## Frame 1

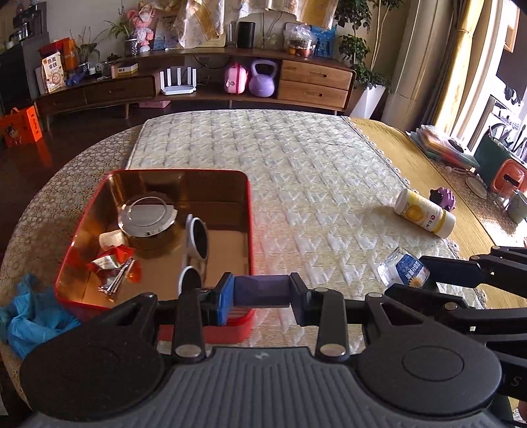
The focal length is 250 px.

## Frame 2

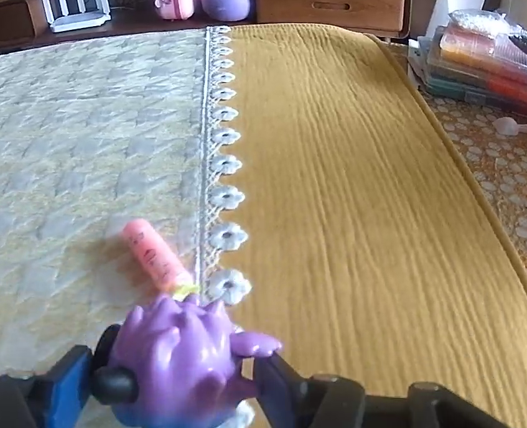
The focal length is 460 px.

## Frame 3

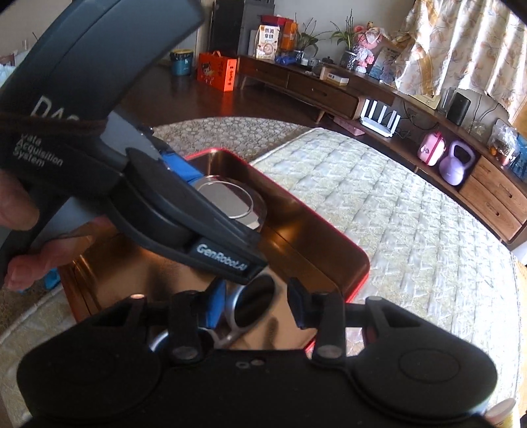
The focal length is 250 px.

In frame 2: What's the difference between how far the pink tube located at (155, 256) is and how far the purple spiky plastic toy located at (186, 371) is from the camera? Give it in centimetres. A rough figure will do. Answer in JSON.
{"estimate_cm": 11}
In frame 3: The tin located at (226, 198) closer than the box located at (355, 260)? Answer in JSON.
{"estimate": false}
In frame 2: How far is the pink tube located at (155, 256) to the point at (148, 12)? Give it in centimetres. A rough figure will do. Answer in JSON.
{"estimate_cm": 167}
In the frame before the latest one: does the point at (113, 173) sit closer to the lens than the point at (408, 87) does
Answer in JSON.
{"estimate": true}
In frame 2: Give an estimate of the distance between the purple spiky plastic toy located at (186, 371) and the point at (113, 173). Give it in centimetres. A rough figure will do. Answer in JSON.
{"estimate_cm": 22}
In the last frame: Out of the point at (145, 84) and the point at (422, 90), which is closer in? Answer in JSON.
{"estimate": "point at (422, 90)"}
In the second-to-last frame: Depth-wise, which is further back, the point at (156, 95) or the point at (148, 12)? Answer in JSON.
{"estimate": "point at (148, 12)"}
